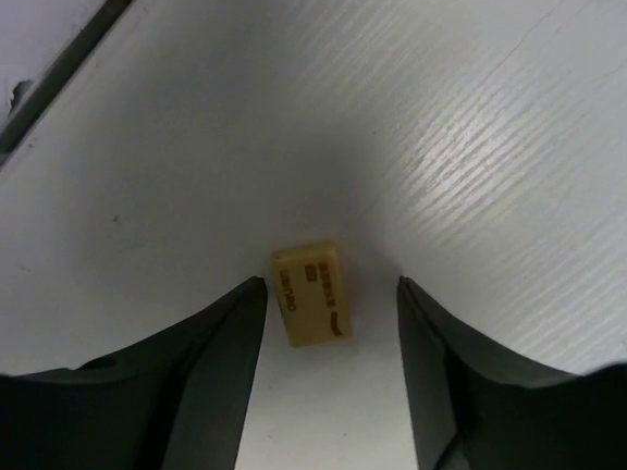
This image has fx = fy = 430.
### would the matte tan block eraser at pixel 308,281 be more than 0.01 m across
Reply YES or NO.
YES

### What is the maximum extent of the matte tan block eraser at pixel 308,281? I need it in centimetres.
around 3.3 cm

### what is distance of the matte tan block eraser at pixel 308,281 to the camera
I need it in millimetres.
around 136 mm

